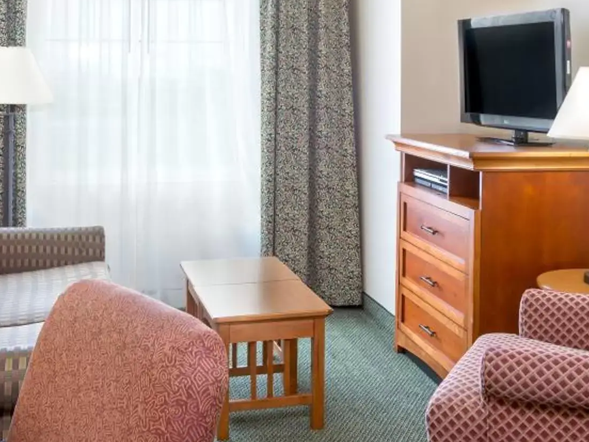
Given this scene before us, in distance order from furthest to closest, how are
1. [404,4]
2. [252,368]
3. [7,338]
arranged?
[404,4]
[252,368]
[7,338]

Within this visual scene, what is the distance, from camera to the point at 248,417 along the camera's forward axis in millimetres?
3503

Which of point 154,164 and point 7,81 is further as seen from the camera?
point 154,164

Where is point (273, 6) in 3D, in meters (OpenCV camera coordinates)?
(-0.12, -1.21, 4.79)

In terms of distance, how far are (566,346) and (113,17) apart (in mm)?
3077

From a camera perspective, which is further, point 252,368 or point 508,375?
point 252,368

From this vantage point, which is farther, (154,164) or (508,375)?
(154,164)

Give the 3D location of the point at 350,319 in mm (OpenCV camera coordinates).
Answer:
(311, 521, 4857)

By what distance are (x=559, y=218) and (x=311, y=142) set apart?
1904 mm

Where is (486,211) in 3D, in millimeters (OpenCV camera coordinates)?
(725, -41, 3285)

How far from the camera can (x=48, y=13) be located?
4.59 meters

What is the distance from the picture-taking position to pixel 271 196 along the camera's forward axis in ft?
16.1

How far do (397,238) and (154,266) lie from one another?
148 cm

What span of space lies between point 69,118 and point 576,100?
278cm

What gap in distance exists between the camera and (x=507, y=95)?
3712 millimetres

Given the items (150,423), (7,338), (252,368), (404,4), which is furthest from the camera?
(404,4)

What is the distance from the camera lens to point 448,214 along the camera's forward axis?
11.6 feet

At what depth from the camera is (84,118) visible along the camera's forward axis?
4.73 m

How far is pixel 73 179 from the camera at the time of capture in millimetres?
4764

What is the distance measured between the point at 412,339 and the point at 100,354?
282 cm

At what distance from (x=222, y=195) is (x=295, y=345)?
1707 mm

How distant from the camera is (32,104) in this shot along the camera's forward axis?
388cm

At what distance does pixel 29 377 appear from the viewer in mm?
1533
